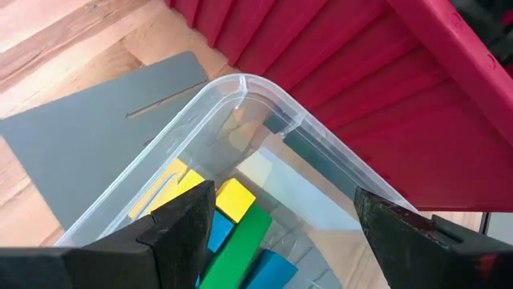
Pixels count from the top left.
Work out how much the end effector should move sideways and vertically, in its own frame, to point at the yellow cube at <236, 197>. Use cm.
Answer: 3.1 cm left, 6.7 cm down
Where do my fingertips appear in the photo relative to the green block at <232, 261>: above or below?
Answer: above
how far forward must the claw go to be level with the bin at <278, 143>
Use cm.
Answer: around 6.7 cm
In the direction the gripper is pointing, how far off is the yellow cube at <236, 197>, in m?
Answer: around 0.107 m
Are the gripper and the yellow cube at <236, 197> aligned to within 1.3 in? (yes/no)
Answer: no
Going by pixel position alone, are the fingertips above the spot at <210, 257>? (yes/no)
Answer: yes
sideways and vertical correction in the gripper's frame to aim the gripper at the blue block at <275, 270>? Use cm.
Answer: 0.5 cm right, 13.5 cm down
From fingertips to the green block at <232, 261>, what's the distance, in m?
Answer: around 0.146 m
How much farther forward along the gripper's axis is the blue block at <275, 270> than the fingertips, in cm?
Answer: around 9.2 cm
